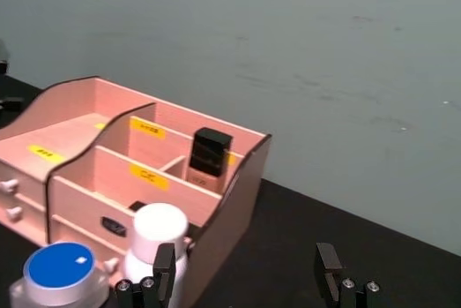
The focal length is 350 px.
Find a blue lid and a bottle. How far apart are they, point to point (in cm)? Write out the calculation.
Blue lid: at (60, 266), depth ~ 28.8 cm
Bottle: at (159, 222), depth ~ 22.6 cm
Gap in the image plane ~ 10.8 cm
Depth gap = 28.8 - 22.6 = 6.2 cm
Straight-line distance = sqrt(gap in the image plane**2 + depth gap**2) = sqrt(10.8**2 + 6.2**2) = 12.5 cm
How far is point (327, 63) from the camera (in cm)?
52.0
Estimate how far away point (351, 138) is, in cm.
53.8
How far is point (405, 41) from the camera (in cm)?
46.8
